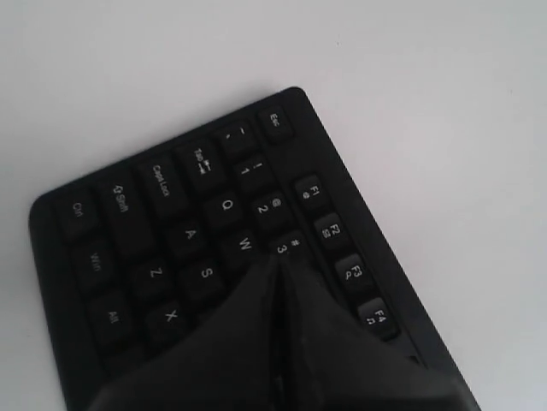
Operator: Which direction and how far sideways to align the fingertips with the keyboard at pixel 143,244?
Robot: 2.2 in to the left.
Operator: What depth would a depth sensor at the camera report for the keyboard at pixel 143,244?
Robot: 7.0 in.
